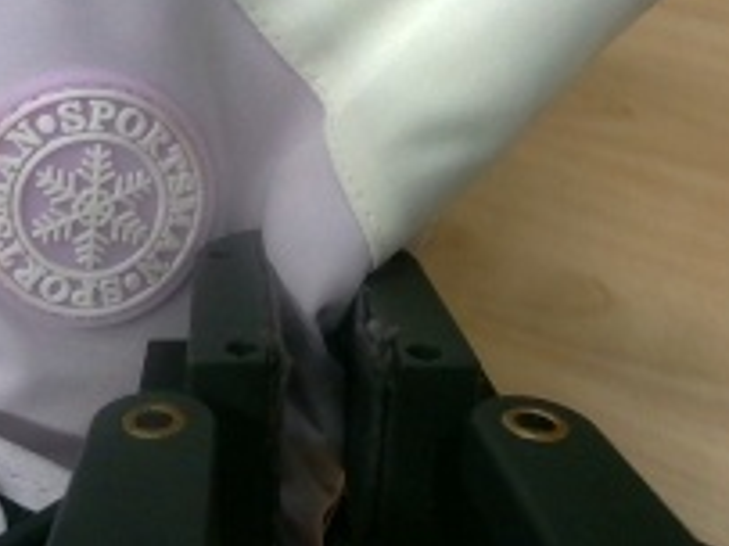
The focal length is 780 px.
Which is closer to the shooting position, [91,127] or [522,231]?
[91,127]

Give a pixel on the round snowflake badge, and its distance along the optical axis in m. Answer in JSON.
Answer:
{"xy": [91, 206], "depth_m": 0.088}

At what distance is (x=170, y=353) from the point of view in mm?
90

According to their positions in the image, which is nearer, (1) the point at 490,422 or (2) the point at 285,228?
(1) the point at 490,422

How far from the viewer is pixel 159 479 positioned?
0.205ft

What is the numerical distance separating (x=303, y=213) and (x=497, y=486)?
4.1 cm

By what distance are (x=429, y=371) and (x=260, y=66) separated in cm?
4.0

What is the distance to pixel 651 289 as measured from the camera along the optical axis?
0.222m

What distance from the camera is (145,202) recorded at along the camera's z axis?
0.296 feet

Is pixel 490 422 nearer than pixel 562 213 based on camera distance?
Yes

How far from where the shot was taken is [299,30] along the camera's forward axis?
90 mm

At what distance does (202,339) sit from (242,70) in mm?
33

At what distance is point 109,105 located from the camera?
85 mm

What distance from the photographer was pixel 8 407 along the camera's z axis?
0.300ft

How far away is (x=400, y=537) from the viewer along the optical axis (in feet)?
0.277

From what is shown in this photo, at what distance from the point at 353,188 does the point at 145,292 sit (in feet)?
0.094

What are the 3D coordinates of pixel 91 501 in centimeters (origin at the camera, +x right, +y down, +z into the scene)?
(-2.2, 1.8, 5.9)

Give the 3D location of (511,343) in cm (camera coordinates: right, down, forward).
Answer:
(3.7, 1.8, 21.6)
